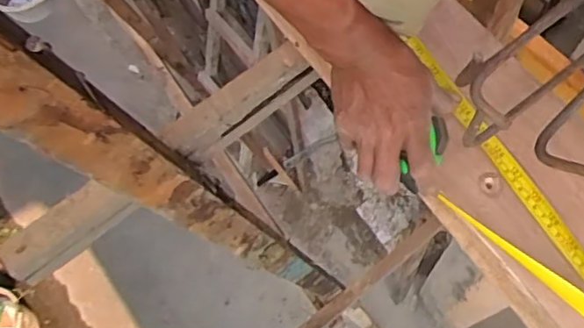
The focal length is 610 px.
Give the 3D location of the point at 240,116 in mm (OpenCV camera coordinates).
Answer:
(-56, -53, 682)

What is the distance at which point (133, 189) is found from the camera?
0.567 m

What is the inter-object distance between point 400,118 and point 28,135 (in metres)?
0.267

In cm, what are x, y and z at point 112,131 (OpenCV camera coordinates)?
(-13.4, -2.5, 47.8)

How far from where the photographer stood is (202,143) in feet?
2.217

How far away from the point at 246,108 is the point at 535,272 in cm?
34.6

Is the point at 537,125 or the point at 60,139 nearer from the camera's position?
the point at 60,139

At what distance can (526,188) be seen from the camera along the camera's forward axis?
525 millimetres

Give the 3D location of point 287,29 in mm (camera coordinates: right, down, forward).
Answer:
(-5, -148, 669)

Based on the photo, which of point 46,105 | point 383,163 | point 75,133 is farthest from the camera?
point 383,163

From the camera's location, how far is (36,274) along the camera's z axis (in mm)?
668

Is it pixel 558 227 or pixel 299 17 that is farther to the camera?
pixel 558 227

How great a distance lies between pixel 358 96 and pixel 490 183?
149 mm

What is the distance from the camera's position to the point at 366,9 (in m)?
0.462

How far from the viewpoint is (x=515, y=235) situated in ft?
1.694

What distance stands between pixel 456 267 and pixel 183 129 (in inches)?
82.18

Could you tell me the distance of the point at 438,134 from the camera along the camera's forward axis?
1.676 feet

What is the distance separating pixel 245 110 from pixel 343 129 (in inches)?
7.25

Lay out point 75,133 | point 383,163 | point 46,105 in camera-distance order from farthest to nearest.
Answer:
point 383,163 → point 75,133 → point 46,105

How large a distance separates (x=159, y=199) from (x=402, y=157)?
0.807ft

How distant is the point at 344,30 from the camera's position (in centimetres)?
46.3

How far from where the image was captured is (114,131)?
478mm
